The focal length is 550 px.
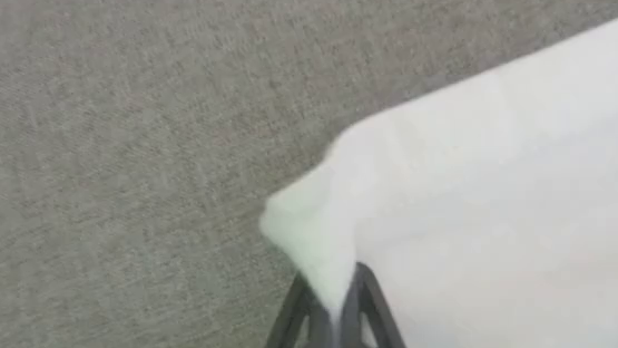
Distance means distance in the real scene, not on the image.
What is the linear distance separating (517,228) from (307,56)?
6.3 cm

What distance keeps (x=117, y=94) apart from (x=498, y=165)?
0.095m

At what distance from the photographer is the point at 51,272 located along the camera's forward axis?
0.135m

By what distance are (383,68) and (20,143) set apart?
0.095 m

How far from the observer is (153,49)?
0.464 feet

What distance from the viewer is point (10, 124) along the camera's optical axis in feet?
0.480

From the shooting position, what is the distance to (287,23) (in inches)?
5.34

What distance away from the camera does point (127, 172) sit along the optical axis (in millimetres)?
136

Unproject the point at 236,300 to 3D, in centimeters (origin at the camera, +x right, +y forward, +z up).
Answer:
(-1.7, 12.4, -2.9)

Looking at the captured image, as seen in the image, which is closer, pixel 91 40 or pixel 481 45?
pixel 481 45

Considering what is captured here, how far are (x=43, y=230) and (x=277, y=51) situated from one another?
2.89 inches

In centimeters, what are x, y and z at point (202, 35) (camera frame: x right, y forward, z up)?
(-2.6, 13.9, 3.4)

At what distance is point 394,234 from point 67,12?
0.104 m

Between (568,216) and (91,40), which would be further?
(91,40)

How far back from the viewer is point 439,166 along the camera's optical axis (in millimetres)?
130

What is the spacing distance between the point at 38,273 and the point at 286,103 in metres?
0.075

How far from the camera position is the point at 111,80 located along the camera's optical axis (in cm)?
14.2

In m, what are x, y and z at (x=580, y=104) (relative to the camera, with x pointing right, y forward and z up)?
(0.062, 0.126, 0.016)

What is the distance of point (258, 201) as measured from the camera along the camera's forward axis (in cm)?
12.8

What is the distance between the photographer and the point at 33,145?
14.3 centimetres
